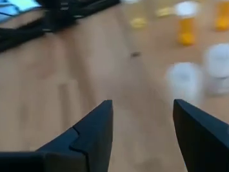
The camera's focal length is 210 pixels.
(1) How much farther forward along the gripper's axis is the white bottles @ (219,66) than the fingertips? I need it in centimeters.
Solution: 10.4 centimeters
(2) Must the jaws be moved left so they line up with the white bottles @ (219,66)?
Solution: nope
